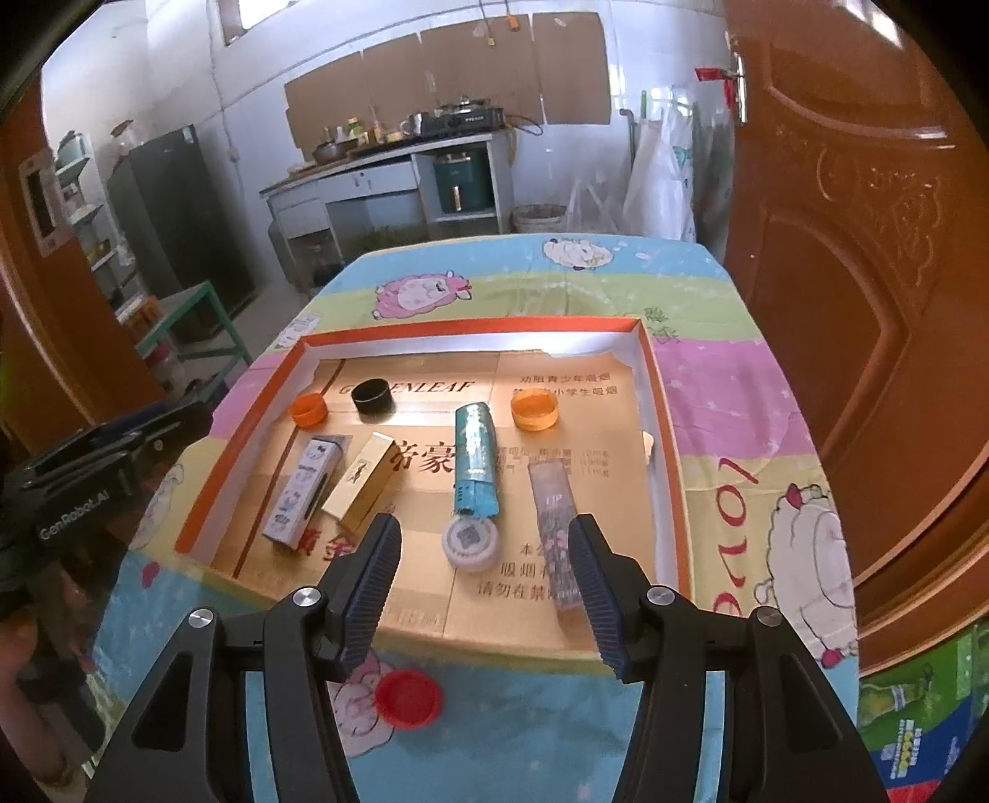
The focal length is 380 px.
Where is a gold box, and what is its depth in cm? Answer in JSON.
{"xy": [365, 474], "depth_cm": 21.7}
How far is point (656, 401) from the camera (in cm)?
22.0
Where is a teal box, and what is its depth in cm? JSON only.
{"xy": [474, 457], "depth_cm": 20.9}
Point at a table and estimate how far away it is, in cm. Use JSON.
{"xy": [728, 383], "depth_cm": 25.4}
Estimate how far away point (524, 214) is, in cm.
164.1
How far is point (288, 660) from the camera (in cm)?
5.5
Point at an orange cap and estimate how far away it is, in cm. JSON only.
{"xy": [309, 412], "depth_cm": 26.9}
